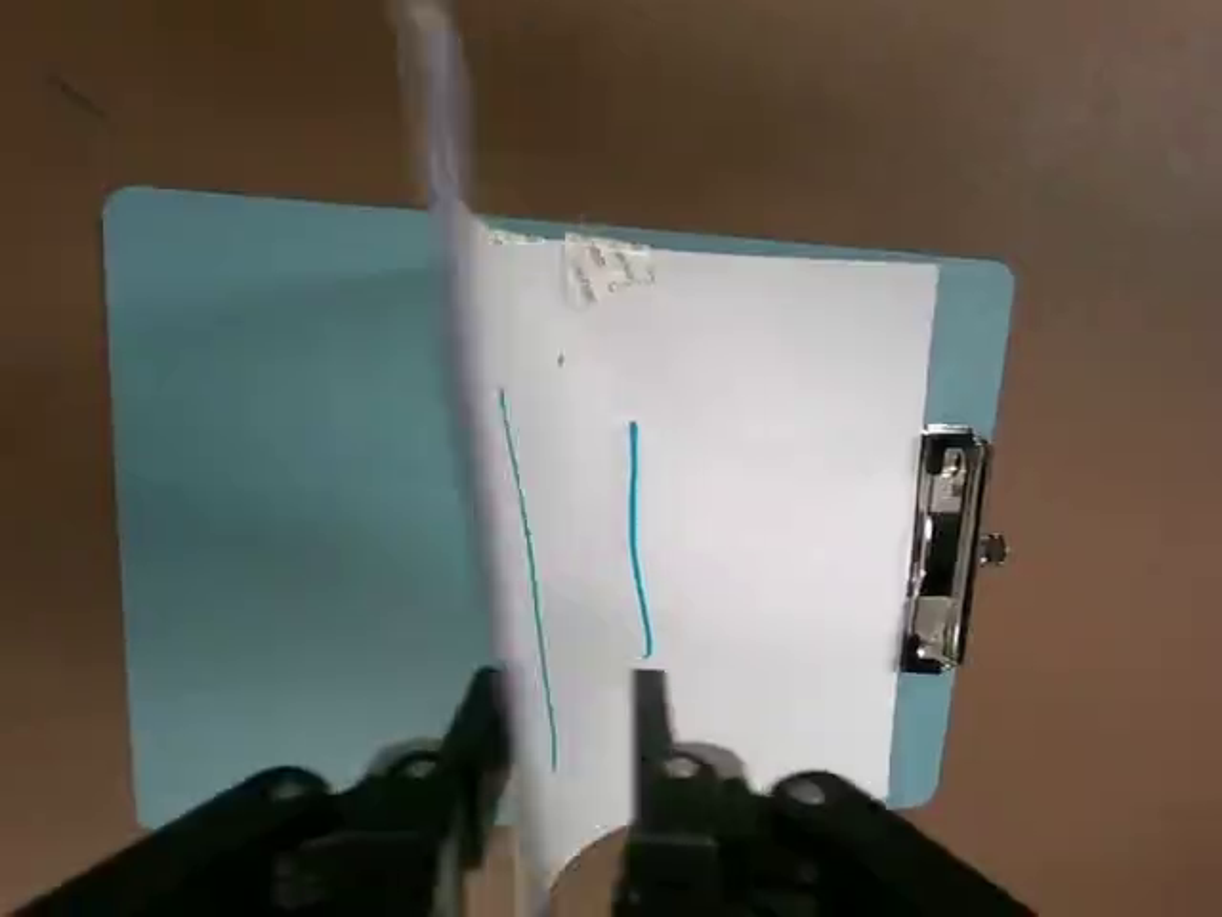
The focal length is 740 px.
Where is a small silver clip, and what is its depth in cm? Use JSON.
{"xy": [948, 543], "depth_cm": 28.6}
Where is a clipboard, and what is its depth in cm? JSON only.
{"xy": [214, 276], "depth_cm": 23.1}
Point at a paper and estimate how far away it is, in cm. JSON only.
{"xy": [697, 444], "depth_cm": 26.2}
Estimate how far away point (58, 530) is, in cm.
23.8
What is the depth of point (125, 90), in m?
0.218
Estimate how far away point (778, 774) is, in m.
0.294
